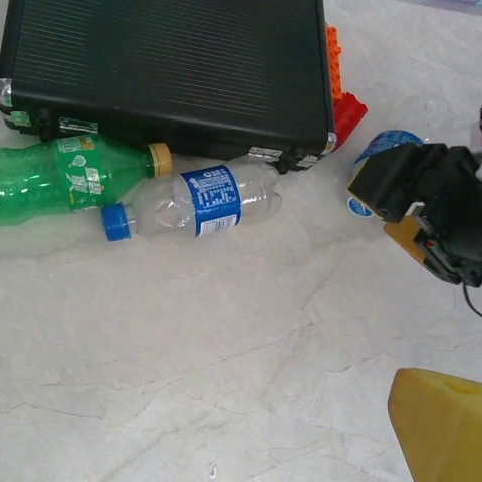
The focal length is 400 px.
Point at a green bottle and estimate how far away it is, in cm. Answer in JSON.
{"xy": [59, 178], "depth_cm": 29.7}
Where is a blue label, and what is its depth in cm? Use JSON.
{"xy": [197, 202], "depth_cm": 32.2}
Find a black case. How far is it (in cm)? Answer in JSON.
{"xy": [164, 65], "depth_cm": 33.7}
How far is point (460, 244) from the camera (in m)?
0.27
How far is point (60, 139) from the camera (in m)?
0.31
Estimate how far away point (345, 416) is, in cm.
36.8
